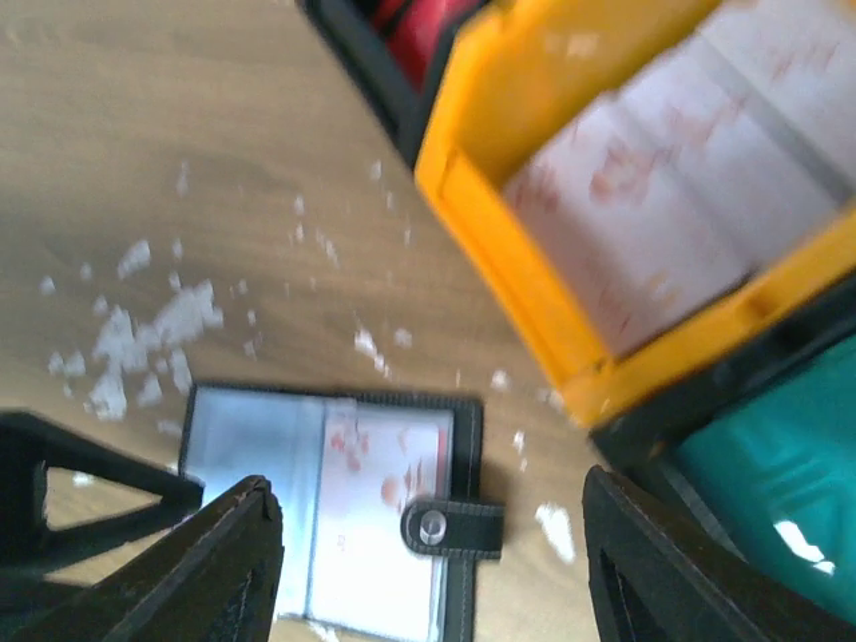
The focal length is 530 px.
to line up with the gripper, the yellow bin at (510, 92) should go in the frame to the left.
Considering only the image's vertical axis, the way the yellow bin at (510, 92) lies from the black card holder at (450, 527) is up.
